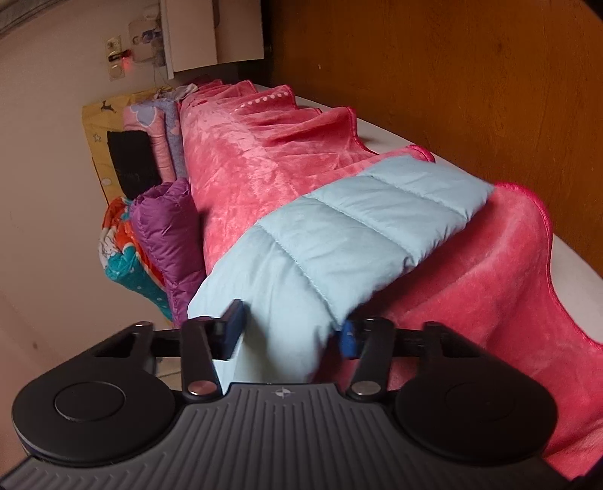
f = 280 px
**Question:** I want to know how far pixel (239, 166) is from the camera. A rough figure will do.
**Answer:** Roughly 30 centimetres from the viewpoint.

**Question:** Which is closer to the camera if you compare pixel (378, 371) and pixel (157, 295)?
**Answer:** It looks like pixel (378, 371) is nearer.

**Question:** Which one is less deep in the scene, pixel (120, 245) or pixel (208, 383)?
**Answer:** Pixel (208, 383) is in front.

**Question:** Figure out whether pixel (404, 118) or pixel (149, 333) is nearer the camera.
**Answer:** Pixel (149, 333) is the nearer one.

